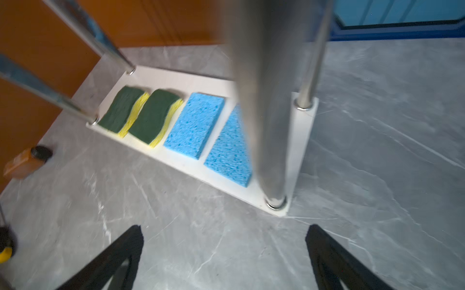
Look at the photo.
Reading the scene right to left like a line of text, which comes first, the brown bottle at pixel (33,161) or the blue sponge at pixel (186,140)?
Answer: the blue sponge
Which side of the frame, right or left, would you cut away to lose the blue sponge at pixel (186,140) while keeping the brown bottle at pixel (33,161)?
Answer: right
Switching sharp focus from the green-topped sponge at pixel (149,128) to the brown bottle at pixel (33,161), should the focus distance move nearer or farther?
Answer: farther
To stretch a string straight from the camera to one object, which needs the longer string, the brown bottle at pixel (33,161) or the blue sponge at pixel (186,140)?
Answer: the brown bottle
